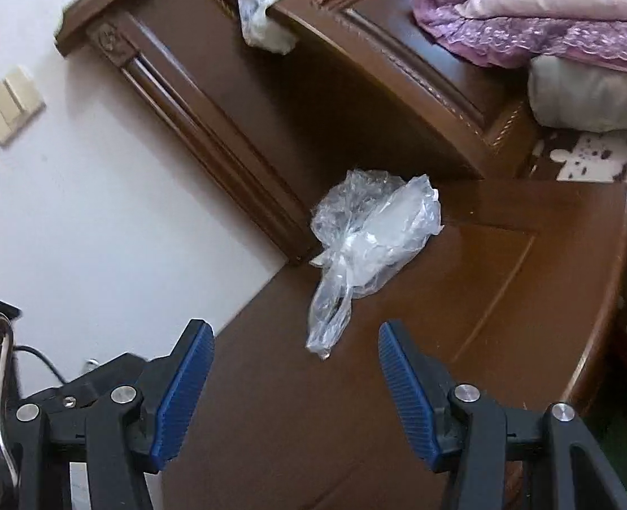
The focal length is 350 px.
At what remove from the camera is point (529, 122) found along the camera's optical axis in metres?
0.347

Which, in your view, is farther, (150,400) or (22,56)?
(22,56)

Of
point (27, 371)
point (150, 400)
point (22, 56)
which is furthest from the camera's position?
point (27, 371)

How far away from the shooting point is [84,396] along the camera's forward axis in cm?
12.4

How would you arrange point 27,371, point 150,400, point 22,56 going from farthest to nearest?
1. point 27,371
2. point 22,56
3. point 150,400

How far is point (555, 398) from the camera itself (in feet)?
0.446

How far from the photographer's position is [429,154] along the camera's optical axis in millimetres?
362

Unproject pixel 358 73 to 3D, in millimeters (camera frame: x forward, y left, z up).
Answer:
(338, -51, 195)

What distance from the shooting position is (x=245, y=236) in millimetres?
481

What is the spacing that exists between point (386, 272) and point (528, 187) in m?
0.152

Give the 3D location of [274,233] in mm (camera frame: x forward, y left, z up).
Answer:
(457, 51, 29)

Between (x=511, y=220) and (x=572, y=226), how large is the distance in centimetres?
5.7

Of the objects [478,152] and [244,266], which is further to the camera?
[244,266]

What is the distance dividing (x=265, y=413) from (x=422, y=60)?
1.329ft

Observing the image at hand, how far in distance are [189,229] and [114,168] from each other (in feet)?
0.437

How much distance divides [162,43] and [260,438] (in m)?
0.459

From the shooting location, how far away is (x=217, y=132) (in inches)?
15.82

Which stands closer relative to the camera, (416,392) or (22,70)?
(416,392)

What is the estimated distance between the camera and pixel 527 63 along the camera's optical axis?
311 millimetres

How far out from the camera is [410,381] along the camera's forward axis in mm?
85

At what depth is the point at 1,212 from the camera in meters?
0.330

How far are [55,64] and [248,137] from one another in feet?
1.006

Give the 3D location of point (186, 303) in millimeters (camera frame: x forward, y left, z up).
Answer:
(463, 178, -69)
